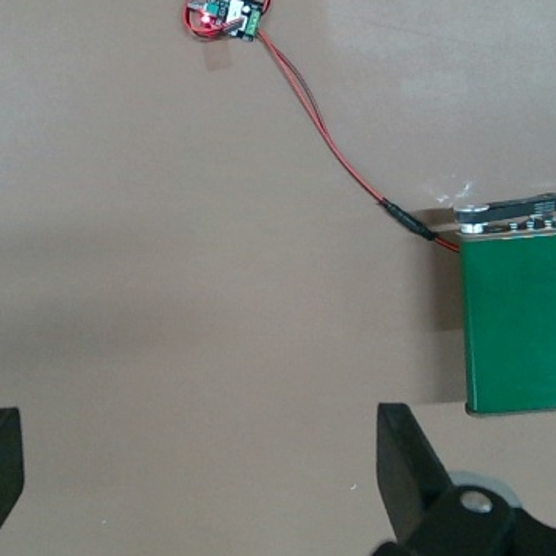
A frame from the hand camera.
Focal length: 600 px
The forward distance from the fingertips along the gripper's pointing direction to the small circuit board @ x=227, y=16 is 15.1 inches.
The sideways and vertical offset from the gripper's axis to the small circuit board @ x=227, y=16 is 0.1 inches left and 7.2 inches up.
